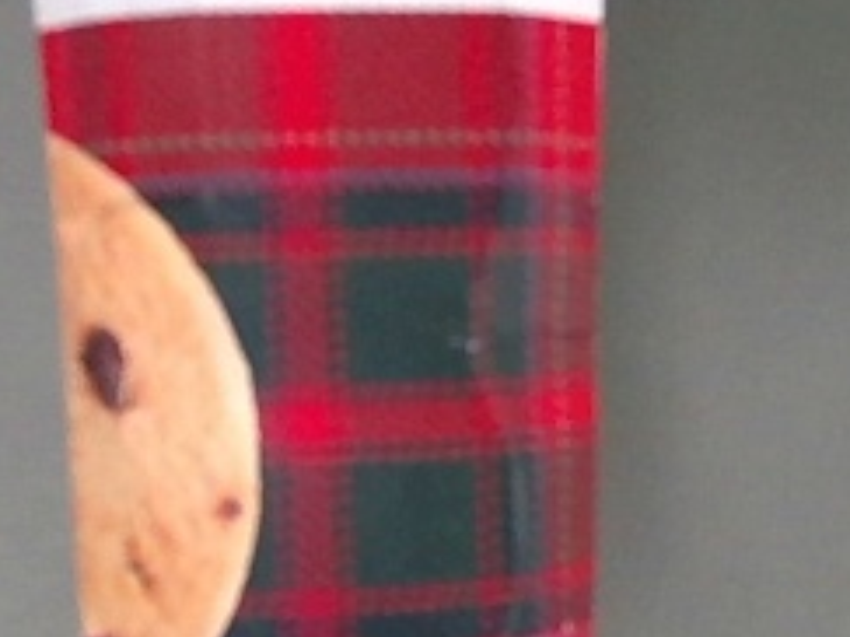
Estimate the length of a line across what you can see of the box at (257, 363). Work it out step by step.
True size: about 3.6 cm
Edges: (63, 364), (594, 363)
Size in the image = sqrt((594 - 63)^2 + (364 - 363)^2) = 531 px
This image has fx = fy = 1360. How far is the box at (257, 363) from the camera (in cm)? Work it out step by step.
Depth = focal length * true size / size in the image = 1360 * 3.6 / 531 = 9.2 cm
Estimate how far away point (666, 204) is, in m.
0.387
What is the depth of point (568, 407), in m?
0.094
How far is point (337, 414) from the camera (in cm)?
8.7
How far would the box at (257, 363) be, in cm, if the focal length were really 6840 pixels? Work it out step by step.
Depth = focal length * true size / size in the image = 6840 * 3.6 / 531 = 46.4 cm
